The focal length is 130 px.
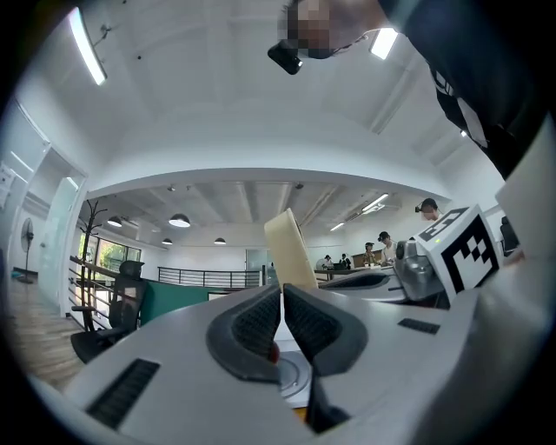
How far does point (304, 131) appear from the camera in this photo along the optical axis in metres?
1.52

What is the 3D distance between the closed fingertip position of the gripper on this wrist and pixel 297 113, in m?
2.17

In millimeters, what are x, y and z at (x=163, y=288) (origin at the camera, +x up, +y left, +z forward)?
(-543, 913, 785)

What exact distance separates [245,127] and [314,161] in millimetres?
977

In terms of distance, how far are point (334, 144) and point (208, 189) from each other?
327.3cm

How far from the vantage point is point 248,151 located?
55.16 inches

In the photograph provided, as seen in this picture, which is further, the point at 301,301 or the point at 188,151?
the point at 188,151

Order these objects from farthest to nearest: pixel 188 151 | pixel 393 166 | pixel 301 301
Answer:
pixel 393 166
pixel 188 151
pixel 301 301

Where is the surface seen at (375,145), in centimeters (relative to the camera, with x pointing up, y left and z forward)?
(120.6, -157.2, 165.2)

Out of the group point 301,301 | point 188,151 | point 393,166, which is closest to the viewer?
point 301,301

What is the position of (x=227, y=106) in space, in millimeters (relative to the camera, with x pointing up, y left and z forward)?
(1687, 747, 1506)

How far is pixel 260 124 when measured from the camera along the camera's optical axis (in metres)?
1.47

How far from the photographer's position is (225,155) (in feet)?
4.51

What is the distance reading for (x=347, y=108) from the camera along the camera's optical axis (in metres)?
1.76

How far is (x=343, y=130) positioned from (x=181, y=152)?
7.439 ft

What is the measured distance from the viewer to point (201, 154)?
1.35 m

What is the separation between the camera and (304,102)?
1.64 metres

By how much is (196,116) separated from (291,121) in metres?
1.39

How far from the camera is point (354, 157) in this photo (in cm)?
153.5

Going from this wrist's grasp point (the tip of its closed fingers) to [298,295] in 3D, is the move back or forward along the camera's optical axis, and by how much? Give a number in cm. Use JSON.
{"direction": "back", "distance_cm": 2.3}

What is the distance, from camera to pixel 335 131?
5.205 feet

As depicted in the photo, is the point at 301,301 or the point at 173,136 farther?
the point at 173,136

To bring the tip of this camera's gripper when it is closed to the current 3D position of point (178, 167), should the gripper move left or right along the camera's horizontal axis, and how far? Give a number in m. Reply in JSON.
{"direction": "left", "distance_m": 1.199}

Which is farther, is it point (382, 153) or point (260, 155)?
point (382, 153)

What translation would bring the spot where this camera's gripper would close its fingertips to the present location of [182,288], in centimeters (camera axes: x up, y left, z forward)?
(-46.8, 73.8, 70.5)

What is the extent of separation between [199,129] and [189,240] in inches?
175.51

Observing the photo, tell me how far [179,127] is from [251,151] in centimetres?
123.1
